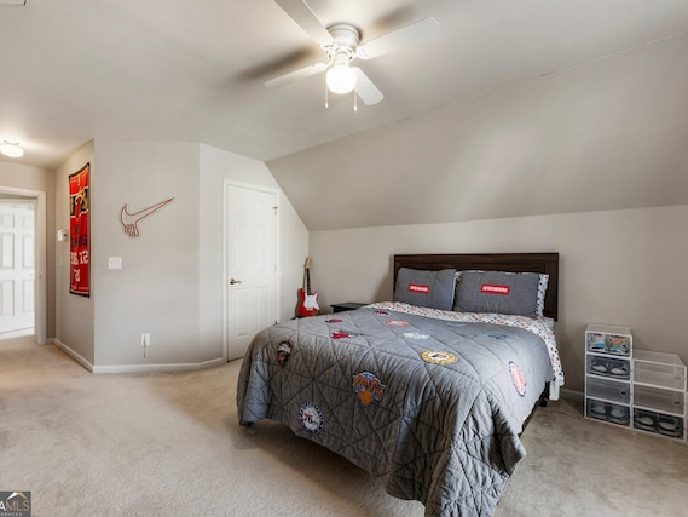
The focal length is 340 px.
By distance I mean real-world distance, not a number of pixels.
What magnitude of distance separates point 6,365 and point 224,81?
3.91m

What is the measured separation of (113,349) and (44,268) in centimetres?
213

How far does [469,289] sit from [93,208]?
380 cm

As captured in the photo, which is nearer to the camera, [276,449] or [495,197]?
[276,449]

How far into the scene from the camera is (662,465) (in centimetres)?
197

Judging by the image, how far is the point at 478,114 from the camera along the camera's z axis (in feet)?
8.85

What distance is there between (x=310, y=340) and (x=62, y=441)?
5.66 ft

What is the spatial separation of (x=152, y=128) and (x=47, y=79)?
90 cm

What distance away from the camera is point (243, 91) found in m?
2.49

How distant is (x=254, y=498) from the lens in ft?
5.47

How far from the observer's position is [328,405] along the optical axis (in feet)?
6.15

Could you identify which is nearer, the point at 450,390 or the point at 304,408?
the point at 450,390

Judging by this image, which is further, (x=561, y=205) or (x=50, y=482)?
(x=561, y=205)

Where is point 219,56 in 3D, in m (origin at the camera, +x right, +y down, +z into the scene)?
(-0.75, -1.21, 2.05)

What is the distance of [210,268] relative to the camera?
12.1ft

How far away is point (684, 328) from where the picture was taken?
2.58 m

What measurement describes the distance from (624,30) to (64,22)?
9.68ft

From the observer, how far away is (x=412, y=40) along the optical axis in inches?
63.5

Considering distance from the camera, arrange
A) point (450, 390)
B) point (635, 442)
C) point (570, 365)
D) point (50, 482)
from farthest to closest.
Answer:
point (570, 365)
point (635, 442)
point (50, 482)
point (450, 390)

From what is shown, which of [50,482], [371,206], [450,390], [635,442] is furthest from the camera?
[371,206]

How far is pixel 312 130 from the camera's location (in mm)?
3230

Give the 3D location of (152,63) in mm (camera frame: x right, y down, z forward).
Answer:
(-1196, -1216, 2130)

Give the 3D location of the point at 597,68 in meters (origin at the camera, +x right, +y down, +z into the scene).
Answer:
(1.58, -1.18, 2.15)
